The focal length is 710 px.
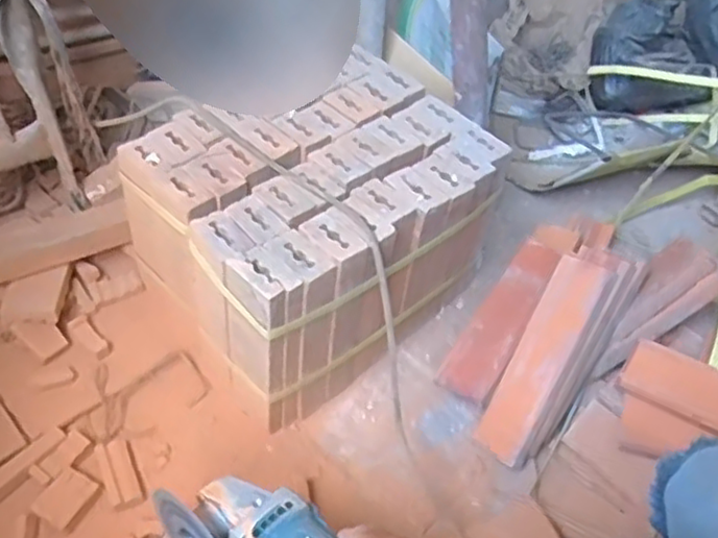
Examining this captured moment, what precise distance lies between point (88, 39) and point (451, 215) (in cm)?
78.2

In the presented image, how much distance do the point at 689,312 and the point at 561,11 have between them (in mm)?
720

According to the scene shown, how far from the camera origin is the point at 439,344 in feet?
2.978

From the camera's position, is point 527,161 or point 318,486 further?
point 527,161

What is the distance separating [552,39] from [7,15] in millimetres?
885

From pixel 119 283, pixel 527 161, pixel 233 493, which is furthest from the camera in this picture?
pixel 527 161

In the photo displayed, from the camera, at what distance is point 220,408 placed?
0.813m

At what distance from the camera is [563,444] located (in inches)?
30.77

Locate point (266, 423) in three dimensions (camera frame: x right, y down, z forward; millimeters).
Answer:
(-103, 174, 796)

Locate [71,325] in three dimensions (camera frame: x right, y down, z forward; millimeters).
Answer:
(-346, 68, 856)

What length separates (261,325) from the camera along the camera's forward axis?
668mm

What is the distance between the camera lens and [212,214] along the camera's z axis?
696 mm

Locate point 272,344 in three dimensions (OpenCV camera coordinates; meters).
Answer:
(-0.083, 0.073, 0.685)

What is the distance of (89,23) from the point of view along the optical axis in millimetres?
1182

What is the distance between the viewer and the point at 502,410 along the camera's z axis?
0.752 m

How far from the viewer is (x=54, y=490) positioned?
0.722 m

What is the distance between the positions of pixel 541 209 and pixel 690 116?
1.028 ft

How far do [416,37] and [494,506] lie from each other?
71.1 cm

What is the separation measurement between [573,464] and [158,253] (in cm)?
51.9

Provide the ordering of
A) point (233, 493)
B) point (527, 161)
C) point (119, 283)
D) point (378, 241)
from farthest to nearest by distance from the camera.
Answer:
point (527, 161) → point (119, 283) → point (378, 241) → point (233, 493)

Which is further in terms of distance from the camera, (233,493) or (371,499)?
(371,499)

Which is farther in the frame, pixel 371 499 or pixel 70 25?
pixel 70 25

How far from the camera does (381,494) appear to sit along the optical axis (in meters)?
0.770
